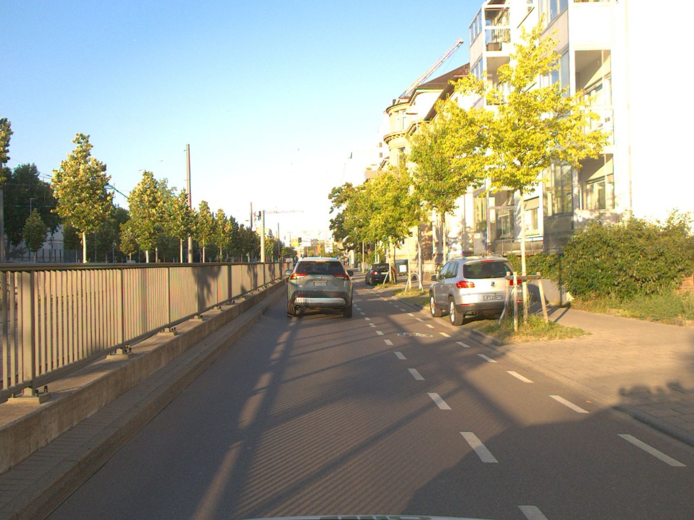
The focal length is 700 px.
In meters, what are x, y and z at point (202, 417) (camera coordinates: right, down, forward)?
(-1.43, 1.48, 6.91)

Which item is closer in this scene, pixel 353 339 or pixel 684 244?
pixel 353 339

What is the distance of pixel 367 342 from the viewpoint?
1354 cm

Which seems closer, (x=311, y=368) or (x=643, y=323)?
(x=311, y=368)

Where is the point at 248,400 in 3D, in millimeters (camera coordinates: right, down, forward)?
(-1084, 1477, 7704)

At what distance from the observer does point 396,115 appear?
71.4 m

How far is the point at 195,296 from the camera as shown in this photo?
1238 centimetres

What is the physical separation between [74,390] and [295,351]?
6.53m

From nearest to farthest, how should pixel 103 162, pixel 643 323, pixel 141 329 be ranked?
pixel 141 329 < pixel 643 323 < pixel 103 162

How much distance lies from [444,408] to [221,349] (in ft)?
16.6

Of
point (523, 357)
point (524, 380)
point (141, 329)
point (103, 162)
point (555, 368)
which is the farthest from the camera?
point (103, 162)

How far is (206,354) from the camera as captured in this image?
34.6ft

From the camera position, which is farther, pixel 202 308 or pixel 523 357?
pixel 202 308

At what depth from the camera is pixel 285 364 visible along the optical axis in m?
10.6

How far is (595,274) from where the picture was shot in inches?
745

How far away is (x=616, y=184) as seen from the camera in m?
21.3

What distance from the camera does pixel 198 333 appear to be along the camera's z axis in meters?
11.6

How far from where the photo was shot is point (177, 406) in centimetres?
738

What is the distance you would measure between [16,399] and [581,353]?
8844mm

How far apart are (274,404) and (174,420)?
1252mm

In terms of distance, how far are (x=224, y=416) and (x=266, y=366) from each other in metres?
3.36

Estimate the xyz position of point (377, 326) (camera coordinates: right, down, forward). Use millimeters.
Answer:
(748, 1566, 17222)

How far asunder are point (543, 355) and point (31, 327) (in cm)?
855
